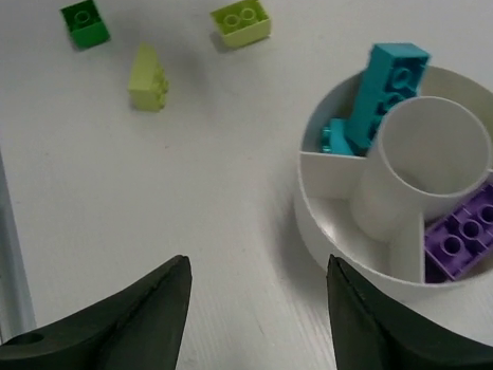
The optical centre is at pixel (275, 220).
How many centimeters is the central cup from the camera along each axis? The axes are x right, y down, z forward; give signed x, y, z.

[9.8, -4.2, 25.9]

